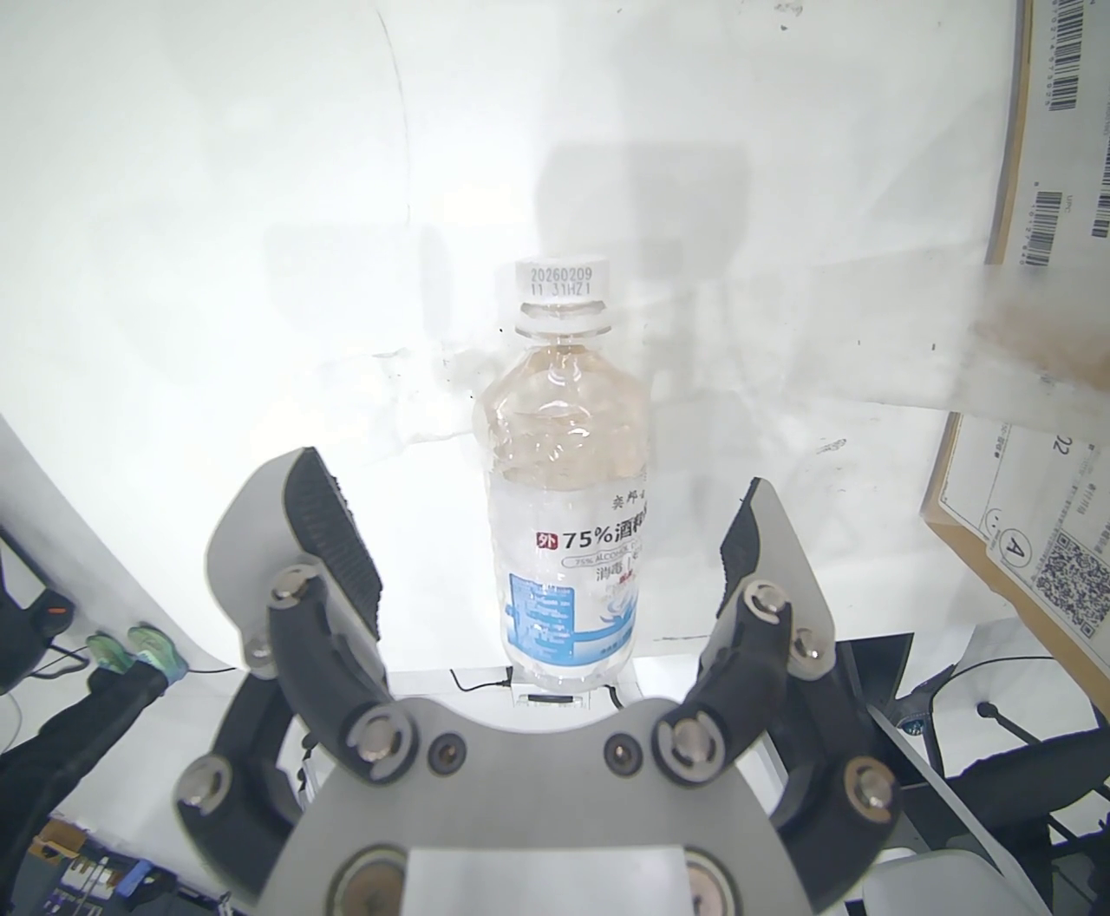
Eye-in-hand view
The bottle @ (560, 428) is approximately 5 cm in width.
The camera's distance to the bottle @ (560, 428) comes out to 13 cm.
